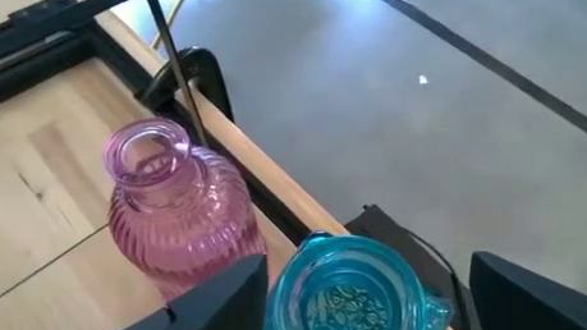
How much space is there between your fingertips and the pink vase @ x=168, y=211? Answer: 9.4 cm
